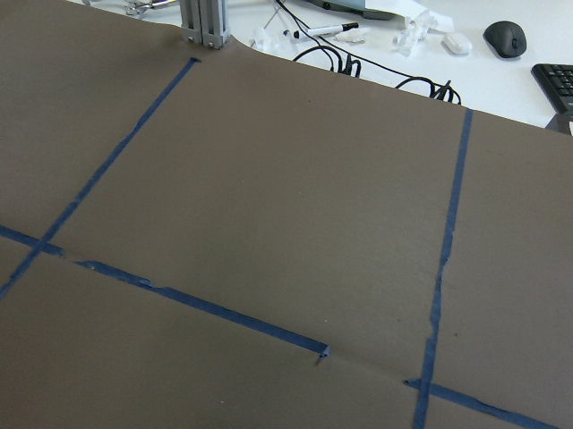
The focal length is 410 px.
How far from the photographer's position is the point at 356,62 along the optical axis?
27.57 inches

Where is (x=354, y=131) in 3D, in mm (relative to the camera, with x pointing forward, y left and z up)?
(544, -88, 107)

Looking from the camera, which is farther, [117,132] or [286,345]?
[117,132]

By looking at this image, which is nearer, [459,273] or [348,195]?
[459,273]

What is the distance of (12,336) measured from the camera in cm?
36.3

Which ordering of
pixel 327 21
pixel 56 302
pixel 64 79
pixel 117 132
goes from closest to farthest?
pixel 56 302
pixel 117 132
pixel 64 79
pixel 327 21

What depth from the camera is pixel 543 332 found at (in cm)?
39.9

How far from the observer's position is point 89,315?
0.378 meters

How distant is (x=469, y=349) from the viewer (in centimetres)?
38.5

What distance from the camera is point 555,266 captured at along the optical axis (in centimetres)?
44.3

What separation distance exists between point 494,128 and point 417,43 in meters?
0.367

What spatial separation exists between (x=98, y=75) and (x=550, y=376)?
2.092 ft

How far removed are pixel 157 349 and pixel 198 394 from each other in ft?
0.180

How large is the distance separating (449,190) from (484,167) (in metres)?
0.068

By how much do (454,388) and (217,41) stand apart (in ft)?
1.758

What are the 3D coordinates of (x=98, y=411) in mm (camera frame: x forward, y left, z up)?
(334, 153, -161)

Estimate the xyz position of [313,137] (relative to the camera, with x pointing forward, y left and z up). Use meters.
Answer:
(0.532, -0.033, 0.098)

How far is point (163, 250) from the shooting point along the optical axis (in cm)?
42.3

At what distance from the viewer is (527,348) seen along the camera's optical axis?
0.389 m

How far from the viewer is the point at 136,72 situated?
58.1 centimetres

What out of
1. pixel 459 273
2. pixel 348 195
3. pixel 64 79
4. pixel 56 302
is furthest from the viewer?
pixel 64 79

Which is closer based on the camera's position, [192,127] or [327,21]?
[192,127]

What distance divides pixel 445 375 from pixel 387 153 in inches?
10.68
